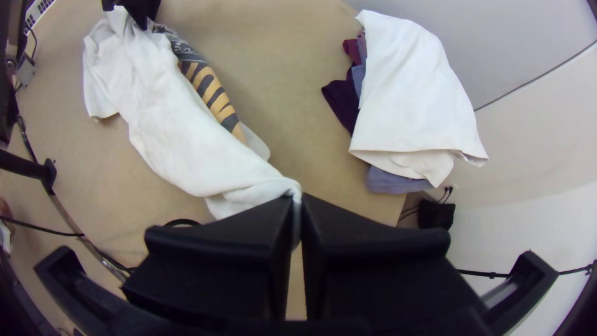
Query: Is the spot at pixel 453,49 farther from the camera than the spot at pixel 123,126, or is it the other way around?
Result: the spot at pixel 453,49
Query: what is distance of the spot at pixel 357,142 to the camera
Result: 0.30 meters
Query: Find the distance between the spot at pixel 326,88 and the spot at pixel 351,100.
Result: 0.05 meters
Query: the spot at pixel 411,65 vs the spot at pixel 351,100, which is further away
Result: the spot at pixel 351,100
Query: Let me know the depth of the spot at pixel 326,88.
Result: 0.37 meters
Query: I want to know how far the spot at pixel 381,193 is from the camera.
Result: 0.36 meters
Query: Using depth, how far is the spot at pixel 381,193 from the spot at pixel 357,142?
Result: 0.13 meters
